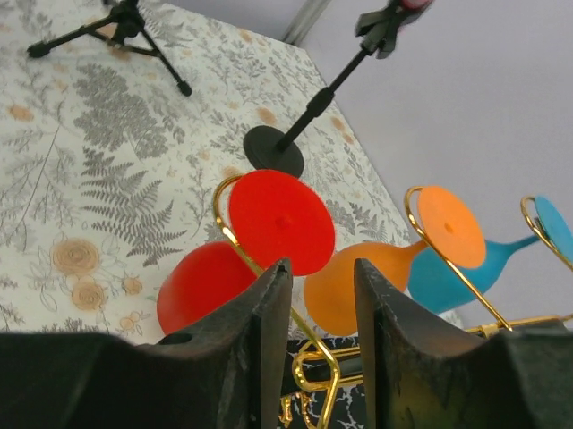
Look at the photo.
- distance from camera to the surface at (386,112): 0.789m
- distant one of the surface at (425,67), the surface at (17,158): the surface at (425,67)
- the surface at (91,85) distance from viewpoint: 0.510m
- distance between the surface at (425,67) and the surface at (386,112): 0.115m
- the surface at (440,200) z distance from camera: 0.310m
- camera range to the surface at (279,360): 0.113m
